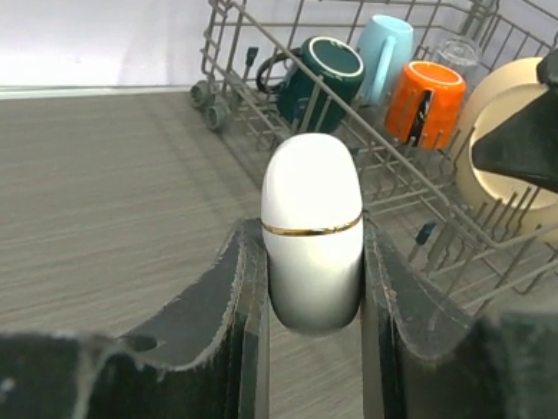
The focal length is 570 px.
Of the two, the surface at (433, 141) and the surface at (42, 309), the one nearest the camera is the surface at (42, 309).
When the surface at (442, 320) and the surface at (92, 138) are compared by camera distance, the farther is the surface at (92, 138).
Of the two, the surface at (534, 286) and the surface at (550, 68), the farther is the surface at (534, 286).
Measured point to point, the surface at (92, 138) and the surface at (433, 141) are 15 in apart.
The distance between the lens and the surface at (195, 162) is 25 in.
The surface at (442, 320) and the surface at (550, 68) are 6 in apart.
